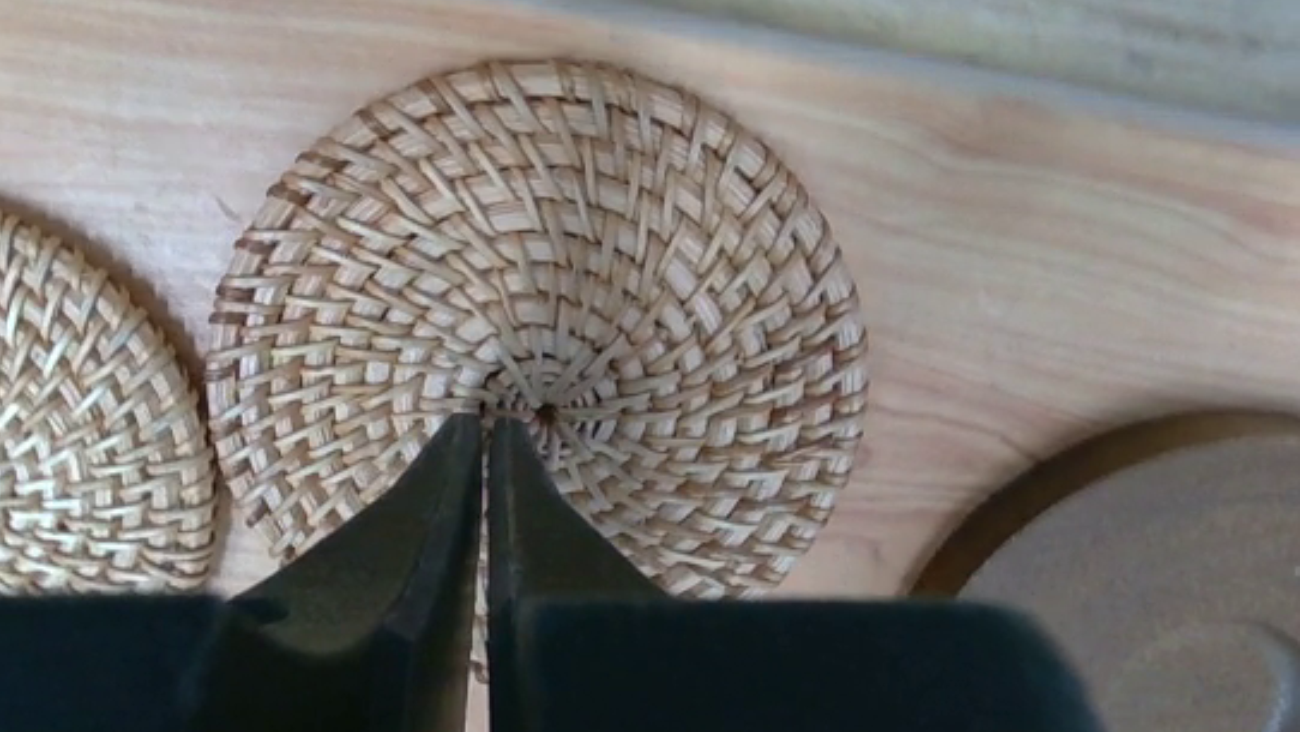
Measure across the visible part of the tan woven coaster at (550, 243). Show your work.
Real size ≈ 10.4 cm
Edges: (218, 291), (863, 350)
Size in pixels = √((863 − 218)² + (350 − 291)²) = 648 px
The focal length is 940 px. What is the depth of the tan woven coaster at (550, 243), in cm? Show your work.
Distance from the camera = focal length × real size / size in pixels = 940 × 10.4 / 648 = 15.1 cm
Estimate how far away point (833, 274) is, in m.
0.148
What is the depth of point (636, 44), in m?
0.142
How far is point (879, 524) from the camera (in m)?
0.162
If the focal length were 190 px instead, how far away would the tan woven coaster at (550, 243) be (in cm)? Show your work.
Distance from the camera = focal length × real size / size in pixels = 190 × 10.4 / 648 = 3.0 cm
